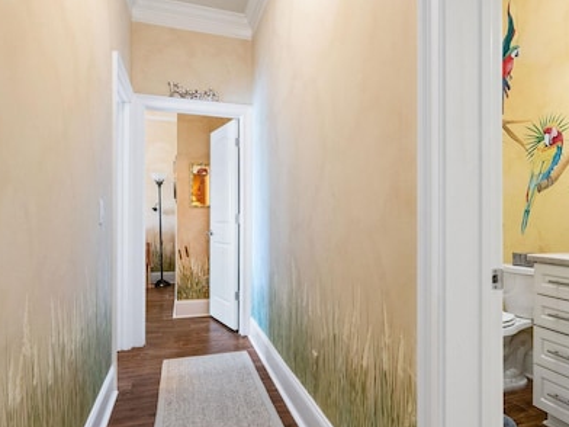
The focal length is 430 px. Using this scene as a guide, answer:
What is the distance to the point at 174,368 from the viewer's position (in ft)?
10.6

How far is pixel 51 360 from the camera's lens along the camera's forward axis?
5.26 ft

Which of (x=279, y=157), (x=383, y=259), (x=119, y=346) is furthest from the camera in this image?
(x=119, y=346)

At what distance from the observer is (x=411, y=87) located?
3.93 ft

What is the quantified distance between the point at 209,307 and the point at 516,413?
342cm

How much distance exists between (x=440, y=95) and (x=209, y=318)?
13.7 feet

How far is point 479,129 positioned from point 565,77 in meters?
2.02

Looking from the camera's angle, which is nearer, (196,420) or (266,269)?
(196,420)

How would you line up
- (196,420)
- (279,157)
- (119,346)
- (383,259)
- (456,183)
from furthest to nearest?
(119,346), (279,157), (196,420), (383,259), (456,183)

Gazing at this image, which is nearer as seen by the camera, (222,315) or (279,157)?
(279,157)

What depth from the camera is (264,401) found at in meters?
2.55

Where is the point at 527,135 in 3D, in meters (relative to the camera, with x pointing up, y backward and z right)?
(0.54, -2.74, 1.69)

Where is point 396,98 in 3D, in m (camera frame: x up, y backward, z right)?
(0.36, -1.29, 0.35)

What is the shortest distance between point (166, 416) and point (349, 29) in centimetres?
217

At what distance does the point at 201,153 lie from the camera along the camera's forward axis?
540cm

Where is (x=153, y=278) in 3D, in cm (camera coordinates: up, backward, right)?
(-107, -749, -209)

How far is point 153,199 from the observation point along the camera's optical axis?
307 inches

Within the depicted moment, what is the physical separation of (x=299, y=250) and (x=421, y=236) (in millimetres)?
1346

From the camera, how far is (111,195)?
274 centimetres

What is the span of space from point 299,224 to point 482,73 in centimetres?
150

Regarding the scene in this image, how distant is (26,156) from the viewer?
1.36 m

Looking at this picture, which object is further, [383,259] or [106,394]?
[106,394]

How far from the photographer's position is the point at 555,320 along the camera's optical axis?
6.40ft
